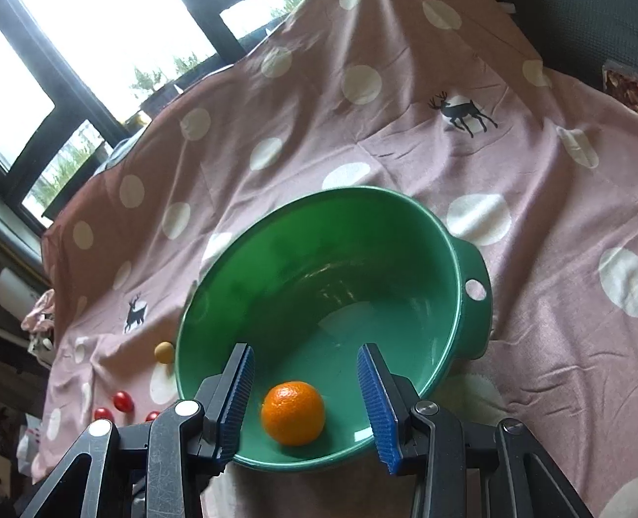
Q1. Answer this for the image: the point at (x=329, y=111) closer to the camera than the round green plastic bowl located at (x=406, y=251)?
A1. no

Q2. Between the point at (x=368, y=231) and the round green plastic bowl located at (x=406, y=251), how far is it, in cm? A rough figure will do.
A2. 4

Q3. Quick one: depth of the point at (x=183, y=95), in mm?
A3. 514

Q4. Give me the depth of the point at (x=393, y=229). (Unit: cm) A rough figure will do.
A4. 22

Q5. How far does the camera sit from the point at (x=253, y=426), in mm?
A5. 186

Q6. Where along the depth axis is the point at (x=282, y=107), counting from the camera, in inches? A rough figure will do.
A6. 19

